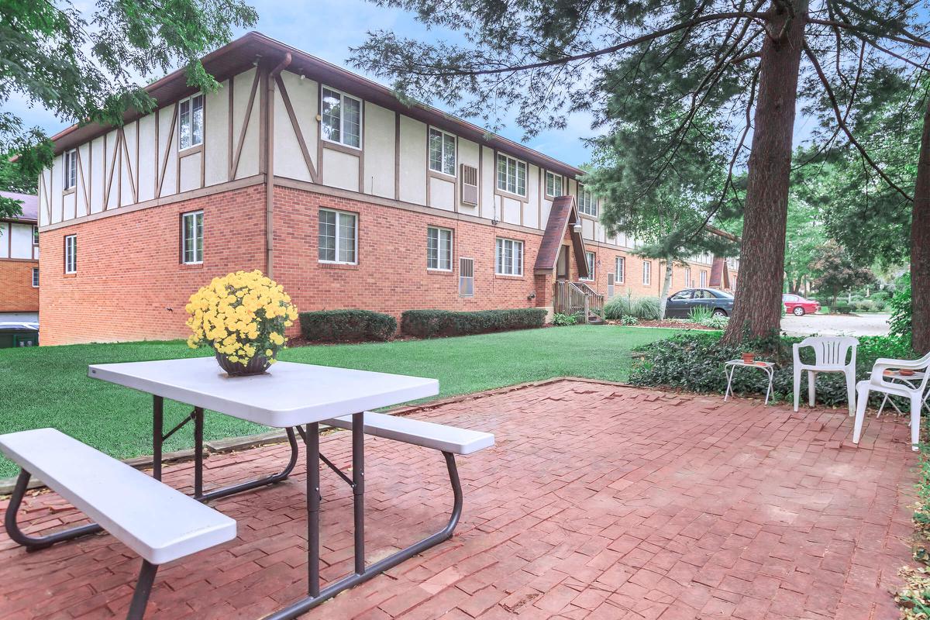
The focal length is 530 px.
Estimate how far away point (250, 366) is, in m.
2.87
